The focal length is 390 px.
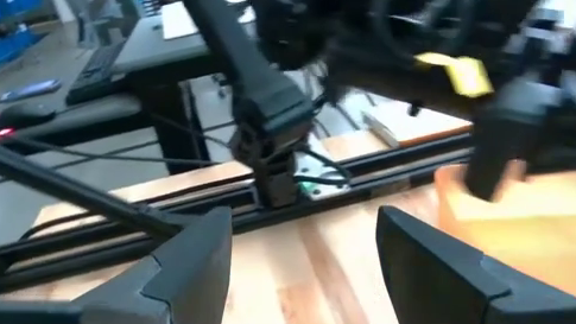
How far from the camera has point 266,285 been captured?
0.40 m

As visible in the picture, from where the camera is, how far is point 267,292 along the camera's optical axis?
38.8 cm

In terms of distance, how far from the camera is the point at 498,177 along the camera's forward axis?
19.8cm

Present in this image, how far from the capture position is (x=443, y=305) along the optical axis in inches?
2.92

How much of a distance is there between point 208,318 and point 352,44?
0.764 ft

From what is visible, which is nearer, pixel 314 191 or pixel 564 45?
pixel 564 45

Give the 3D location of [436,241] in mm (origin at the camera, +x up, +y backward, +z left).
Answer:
(-17, -83, -31)

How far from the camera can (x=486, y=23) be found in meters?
0.23

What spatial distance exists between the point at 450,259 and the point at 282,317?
0.32 m

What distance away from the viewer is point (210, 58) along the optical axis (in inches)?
29.10

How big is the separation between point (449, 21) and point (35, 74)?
181.74 inches

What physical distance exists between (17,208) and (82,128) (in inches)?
74.06

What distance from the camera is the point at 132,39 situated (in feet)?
2.89

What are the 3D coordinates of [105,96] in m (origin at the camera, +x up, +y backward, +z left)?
(0.137, -0.781, 0.383)

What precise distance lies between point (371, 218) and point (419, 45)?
0.837 ft

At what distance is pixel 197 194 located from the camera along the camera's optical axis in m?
0.55

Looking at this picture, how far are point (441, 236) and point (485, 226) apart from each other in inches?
13.88

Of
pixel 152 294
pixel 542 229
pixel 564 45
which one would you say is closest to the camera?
pixel 152 294

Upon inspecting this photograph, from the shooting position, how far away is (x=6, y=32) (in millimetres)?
4367

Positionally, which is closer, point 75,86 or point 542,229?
point 542,229

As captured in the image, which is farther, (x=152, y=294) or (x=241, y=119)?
(x=241, y=119)

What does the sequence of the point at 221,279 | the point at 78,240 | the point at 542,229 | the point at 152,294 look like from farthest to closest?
the point at 78,240
the point at 542,229
the point at 221,279
the point at 152,294

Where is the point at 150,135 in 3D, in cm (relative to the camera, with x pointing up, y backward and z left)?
(5.7, -82.6, 30.2)
